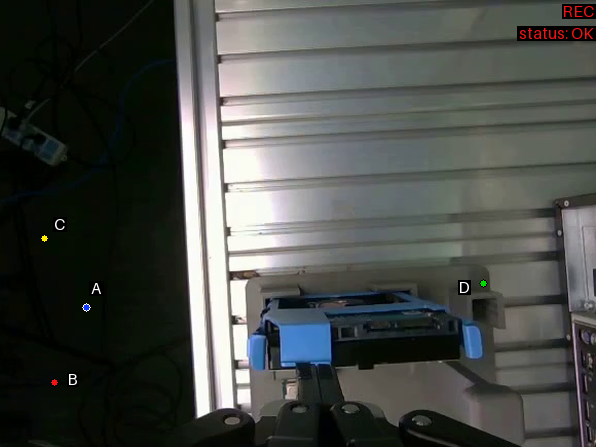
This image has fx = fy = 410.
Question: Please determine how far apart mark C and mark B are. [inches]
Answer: 16.7 inches

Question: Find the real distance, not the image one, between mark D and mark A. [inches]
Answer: 44.8 inches

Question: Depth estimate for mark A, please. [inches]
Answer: 45.9 inches

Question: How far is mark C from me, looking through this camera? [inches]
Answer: 45.9 inches

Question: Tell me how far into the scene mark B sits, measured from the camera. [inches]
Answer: 45.6 inches

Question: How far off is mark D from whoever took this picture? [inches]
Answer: 14.4 inches

